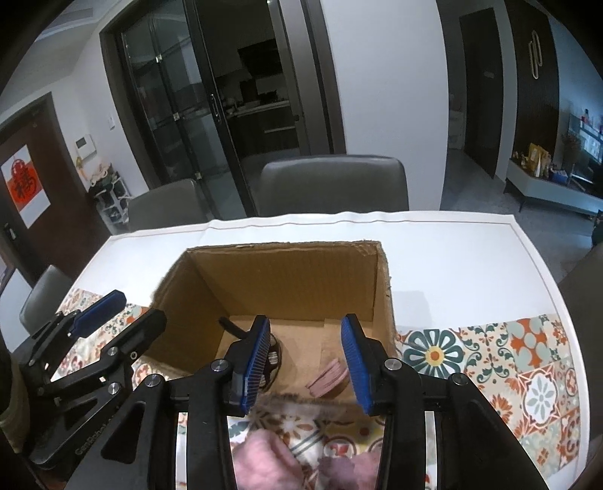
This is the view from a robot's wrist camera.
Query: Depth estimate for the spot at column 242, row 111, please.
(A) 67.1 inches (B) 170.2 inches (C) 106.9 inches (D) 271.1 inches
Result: C
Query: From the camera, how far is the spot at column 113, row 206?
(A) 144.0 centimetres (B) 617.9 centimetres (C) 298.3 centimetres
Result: A
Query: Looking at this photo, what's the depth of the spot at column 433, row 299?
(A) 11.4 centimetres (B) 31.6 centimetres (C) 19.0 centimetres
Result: B
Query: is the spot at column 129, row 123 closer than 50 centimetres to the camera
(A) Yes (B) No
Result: B
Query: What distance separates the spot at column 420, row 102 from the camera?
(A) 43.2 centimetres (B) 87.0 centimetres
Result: B
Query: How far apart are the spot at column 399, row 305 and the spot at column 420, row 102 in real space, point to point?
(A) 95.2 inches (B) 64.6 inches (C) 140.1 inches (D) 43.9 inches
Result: D
